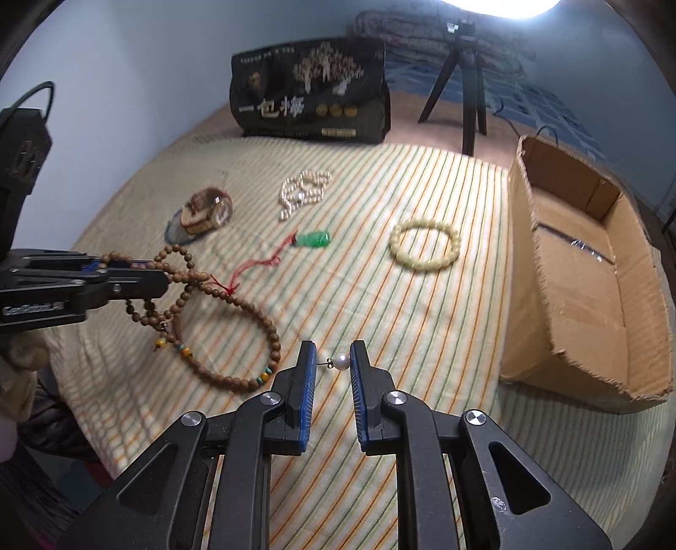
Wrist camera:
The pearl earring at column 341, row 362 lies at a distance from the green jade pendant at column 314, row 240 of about 11.9 centimeters.
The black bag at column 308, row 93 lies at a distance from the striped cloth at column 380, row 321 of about 30.1 centimeters.
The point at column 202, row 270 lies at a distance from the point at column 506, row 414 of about 26.9 centimeters.
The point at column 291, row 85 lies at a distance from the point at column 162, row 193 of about 23.8 centimeters.
